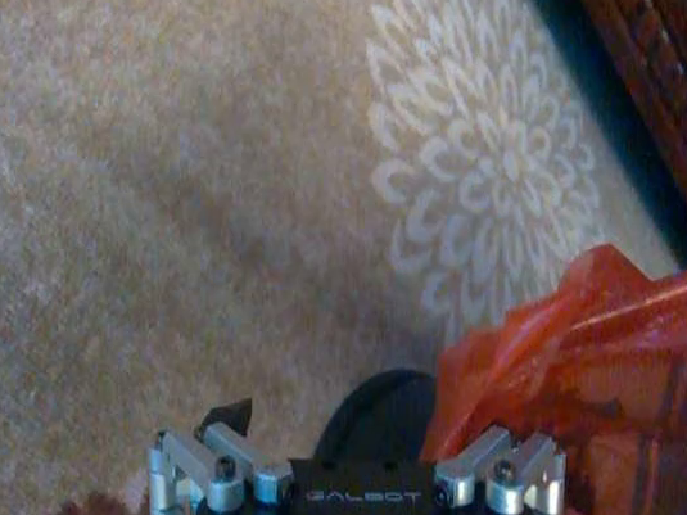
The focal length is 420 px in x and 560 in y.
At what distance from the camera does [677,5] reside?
0.49 metres

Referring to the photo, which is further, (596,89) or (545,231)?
(596,89)

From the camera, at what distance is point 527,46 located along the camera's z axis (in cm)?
56.6

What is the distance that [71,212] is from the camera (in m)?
0.24

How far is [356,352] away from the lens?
1.123 ft

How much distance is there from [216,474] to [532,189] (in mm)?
500

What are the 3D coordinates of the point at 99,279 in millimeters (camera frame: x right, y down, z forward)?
(-148, 10, 244)

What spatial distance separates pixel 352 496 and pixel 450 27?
0.44 m

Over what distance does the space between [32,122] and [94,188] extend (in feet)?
0.14

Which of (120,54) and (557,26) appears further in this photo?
(557,26)

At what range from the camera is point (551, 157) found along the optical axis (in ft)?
1.85

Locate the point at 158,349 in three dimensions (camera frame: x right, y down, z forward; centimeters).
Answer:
(-11.8, 4.4, 25.6)

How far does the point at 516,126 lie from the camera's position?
0.53 metres

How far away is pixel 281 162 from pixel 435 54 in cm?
22.3

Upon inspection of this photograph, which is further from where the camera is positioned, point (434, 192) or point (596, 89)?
point (596, 89)

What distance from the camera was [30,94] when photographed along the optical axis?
24.1 centimetres

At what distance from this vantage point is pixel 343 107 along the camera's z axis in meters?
0.37

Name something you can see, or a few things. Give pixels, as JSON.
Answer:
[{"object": "trash bin", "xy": [380, 410]}]
